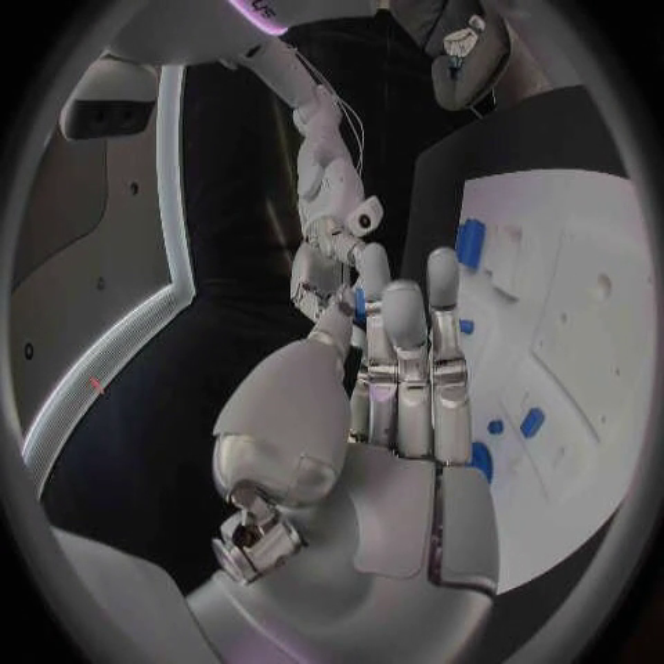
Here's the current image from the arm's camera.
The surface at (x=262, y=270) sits 1380mm from the camera.
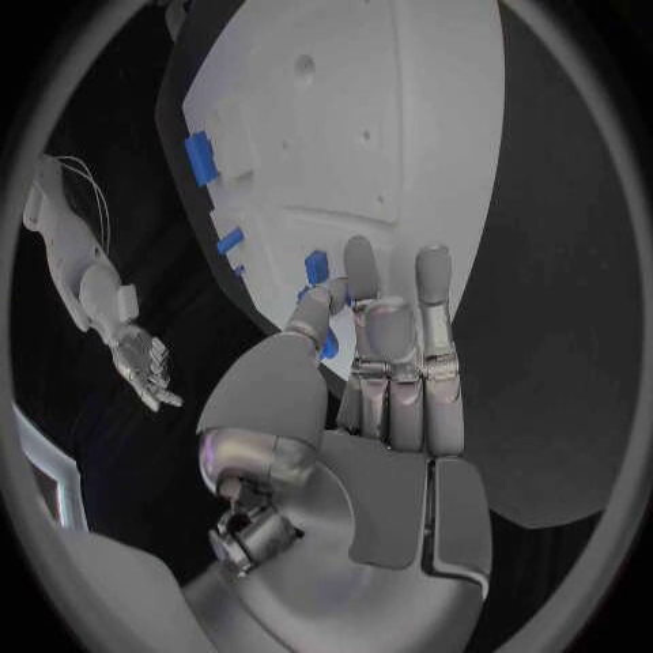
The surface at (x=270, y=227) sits 194mm from the camera.
